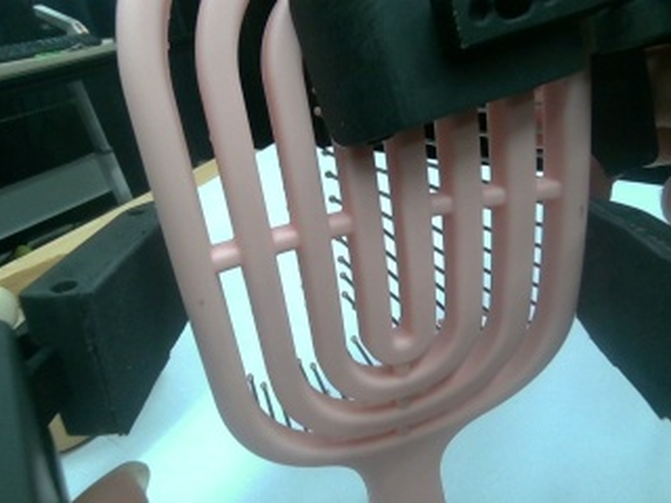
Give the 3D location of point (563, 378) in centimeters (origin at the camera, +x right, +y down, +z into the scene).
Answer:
(12.5, 7.0, 24.3)

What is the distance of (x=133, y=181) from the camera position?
1778mm

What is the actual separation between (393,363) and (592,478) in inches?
7.04

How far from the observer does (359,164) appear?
0.072m

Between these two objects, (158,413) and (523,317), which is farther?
(158,413)

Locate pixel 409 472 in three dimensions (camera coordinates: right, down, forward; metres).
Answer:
(0.014, 0.042, 0.086)

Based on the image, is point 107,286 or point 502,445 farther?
point 502,445

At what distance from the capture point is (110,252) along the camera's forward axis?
0.075m

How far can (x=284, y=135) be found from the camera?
6.8 centimetres

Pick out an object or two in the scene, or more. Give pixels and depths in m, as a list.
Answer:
- pink brush [374,260]: 0.073 m

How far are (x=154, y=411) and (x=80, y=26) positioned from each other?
5.441 ft

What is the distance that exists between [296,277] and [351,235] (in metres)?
0.291

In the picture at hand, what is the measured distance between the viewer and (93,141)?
1682mm

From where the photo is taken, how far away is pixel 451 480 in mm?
206

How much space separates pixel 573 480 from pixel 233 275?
27.1cm

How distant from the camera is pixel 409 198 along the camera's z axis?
7.1 centimetres

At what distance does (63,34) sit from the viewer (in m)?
1.528

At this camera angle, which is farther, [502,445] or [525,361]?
[502,445]
